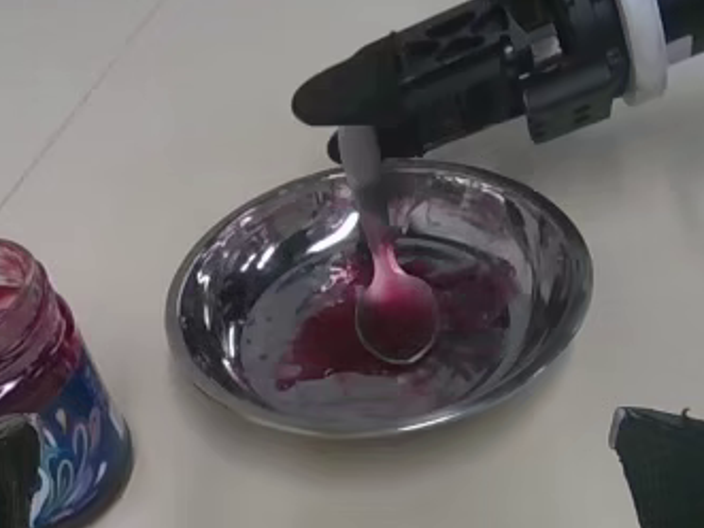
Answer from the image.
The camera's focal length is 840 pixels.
Input: how about the spoon at (386,269), is it farther than 50 cm from the camera
Output: Nope
Input: Guess how far the dish at (522,331) is from the lens.
Output: 28.0 cm
Input: How far away from the viewer does the spot at pixel (194,516) sit?
Output: 24.3 cm
Input: Does the camera see the spot at pixel (86,107) at a greater distance than the spot at pixel (200,360)?
Output: Yep
